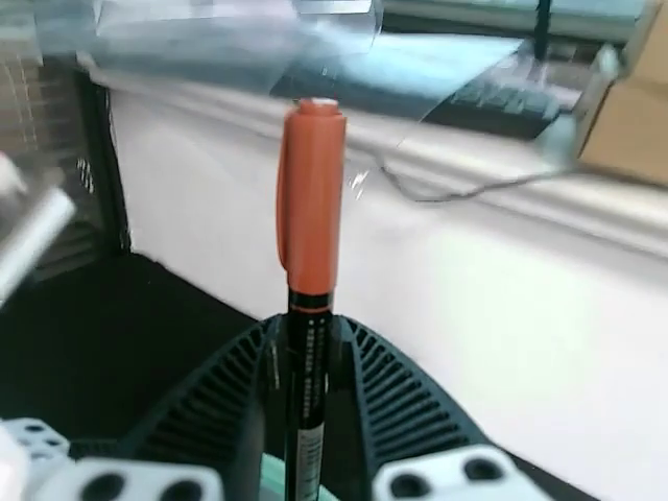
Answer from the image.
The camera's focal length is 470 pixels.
Prompt: Camera distance of the pen at x=310, y=199?
[A] 0.05 metres
[B] 0.11 metres
Response: [B]

Prompt: Along the viewing direction, how far away is point x=386, y=71?
[A] 0.38 metres
[B] 0.25 metres
Response: [A]

Prompt: The pen at x=310, y=199 and point x=547, y=245: distance?
[A] 0.14 metres
[B] 0.08 metres
[C] 0.26 metres
Response: [C]

